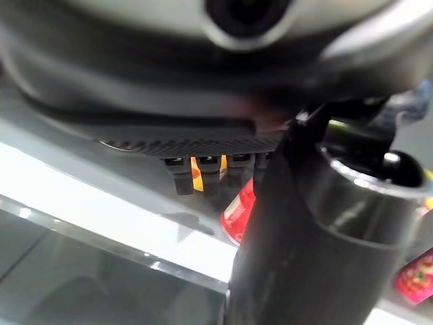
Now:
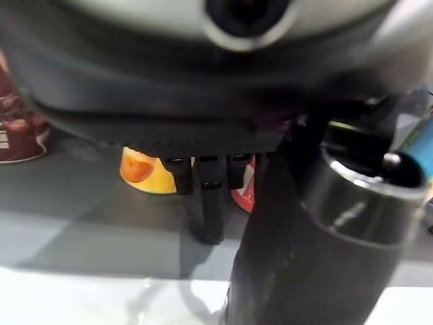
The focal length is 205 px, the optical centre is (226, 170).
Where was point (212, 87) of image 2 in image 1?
on the gripper
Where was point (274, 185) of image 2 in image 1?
on the gripper
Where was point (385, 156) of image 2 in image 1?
on the gripper
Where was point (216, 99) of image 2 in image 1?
on the gripper
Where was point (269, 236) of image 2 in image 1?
on the gripper
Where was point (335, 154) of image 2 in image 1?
on the gripper
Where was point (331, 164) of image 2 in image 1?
on the gripper
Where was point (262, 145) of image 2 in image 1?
on the gripper
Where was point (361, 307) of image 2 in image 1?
on the gripper
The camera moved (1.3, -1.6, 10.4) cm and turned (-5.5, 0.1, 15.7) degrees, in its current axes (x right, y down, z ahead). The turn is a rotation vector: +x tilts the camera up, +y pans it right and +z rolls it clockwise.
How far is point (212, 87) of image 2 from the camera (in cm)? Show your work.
Same point in image 1: it moves with the camera, so can't triangulate
Estimated depth ≈ 5.1 cm
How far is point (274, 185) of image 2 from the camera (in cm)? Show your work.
Same point in image 1: it moves with the camera, so can't triangulate
Estimated depth ≈ 6.6 cm
